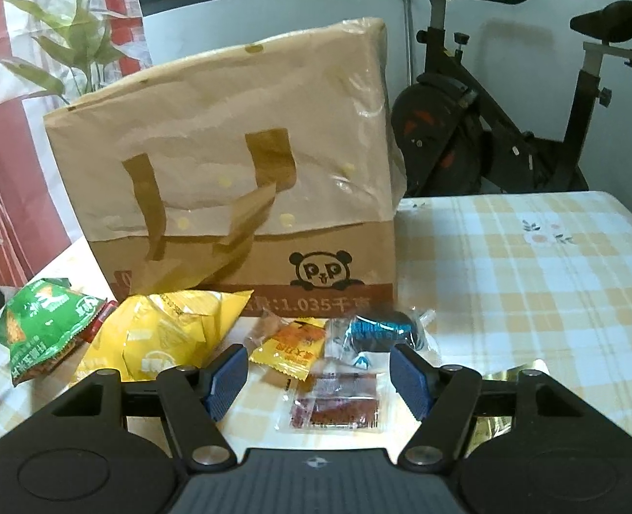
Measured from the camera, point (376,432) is 19.7 cm away.
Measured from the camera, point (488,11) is 104.9 cm away.
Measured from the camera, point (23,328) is 24.3 cm away.
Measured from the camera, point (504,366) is 21.7 cm away.
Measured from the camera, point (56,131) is 24.9 cm away.
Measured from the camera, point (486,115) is 105.4 cm away.
